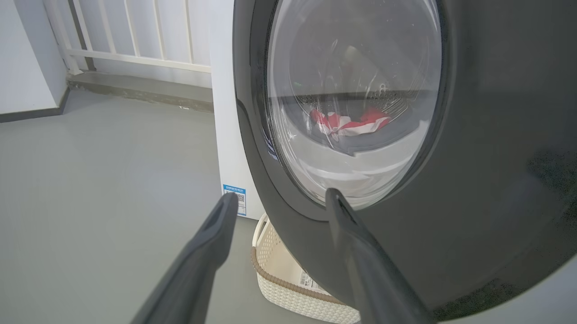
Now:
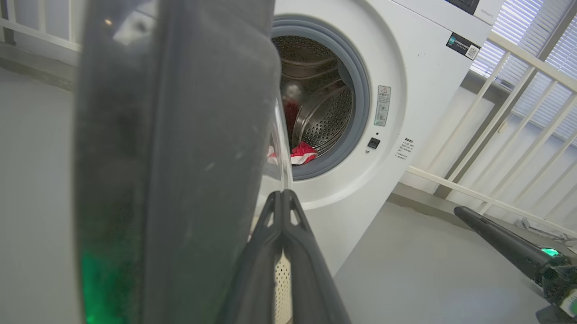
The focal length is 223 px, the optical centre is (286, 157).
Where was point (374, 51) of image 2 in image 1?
out of view
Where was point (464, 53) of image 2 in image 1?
out of view
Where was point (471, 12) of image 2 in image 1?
out of view
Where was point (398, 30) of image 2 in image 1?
out of view
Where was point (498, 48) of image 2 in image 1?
out of view
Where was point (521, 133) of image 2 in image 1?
out of view
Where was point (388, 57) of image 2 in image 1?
out of view
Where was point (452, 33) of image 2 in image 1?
out of view
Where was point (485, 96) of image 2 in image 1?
out of view
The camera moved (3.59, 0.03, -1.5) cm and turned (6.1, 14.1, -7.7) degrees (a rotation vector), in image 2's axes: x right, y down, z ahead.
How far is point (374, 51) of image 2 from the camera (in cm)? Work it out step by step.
Same point in image 1: out of view, so can't triangulate
Depth by eye ≈ 39.7 cm
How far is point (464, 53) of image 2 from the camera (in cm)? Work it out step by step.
Same point in image 1: out of view, so can't triangulate
Depth by eye ≈ 38.6 cm
